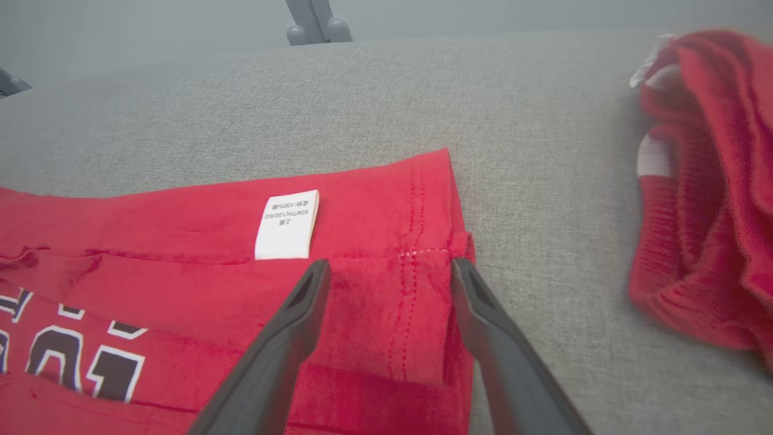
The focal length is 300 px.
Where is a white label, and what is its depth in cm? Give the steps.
Position in the image: (287, 225)
Edge pixels: (280, 258), (293, 194)
Size in pixels = √((293 - 280)² + (258 - 194)²) = 65 px
Actual size ≈ 3.1 cm
Depth = focal length × actual size / size in pixels = 300 × 3.1 / 65 = 14.3 cm
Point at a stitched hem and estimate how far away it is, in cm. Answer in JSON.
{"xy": [416, 254], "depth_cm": 11.3}
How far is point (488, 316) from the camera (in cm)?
8.0
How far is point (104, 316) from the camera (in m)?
0.14
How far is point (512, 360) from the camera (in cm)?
6.8
